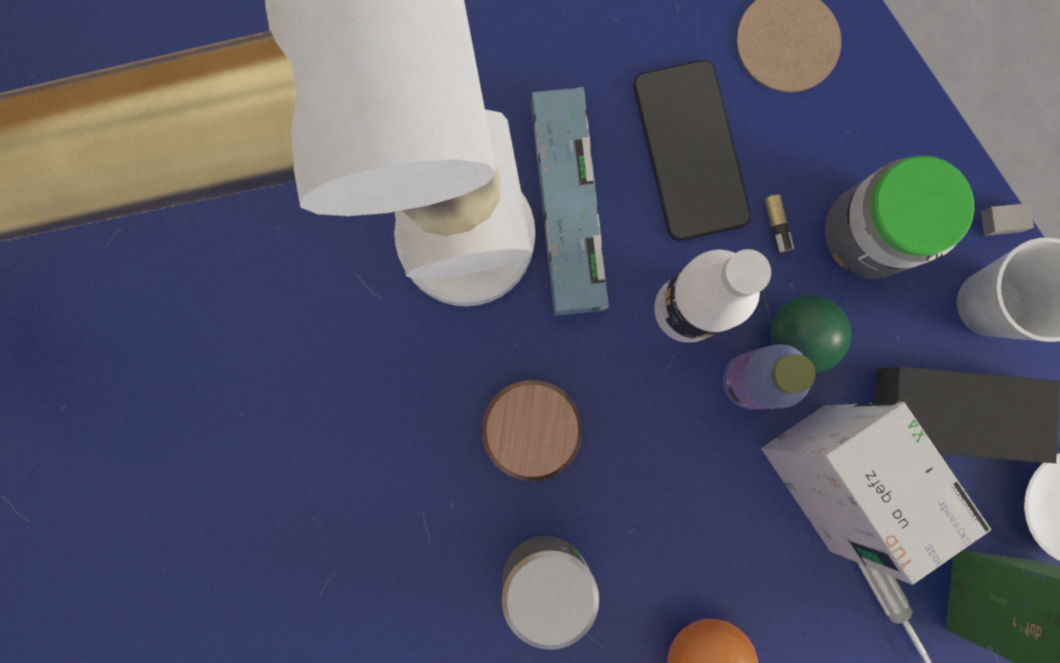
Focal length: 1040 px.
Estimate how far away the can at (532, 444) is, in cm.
86.5
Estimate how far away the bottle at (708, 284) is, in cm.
78.3
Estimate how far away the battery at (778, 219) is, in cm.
91.2
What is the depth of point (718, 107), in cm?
93.3
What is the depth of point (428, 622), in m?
0.897
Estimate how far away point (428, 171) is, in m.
0.463
